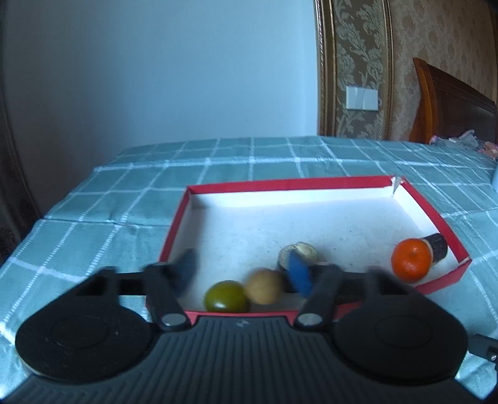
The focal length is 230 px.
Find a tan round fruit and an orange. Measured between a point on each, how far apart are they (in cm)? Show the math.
Tan round fruit: at (263, 286), depth ≈ 16.7 cm
Orange: at (411, 259), depth ≈ 16.9 cm
Offset in the image plane ≈ 14.3 cm
Depth offset = 16.9 − 16.7 = 0.2 cm
Distance = √(offset in the image plane² + depth offset²) = √(14.3² + 0.2²) = 14.3 cm
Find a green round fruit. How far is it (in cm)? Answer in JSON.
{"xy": [225, 296], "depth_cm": 16.0}
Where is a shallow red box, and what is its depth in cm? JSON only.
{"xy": [280, 184], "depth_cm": 30.8}
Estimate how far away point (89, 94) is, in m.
0.63
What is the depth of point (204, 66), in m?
0.69
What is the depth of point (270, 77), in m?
0.75
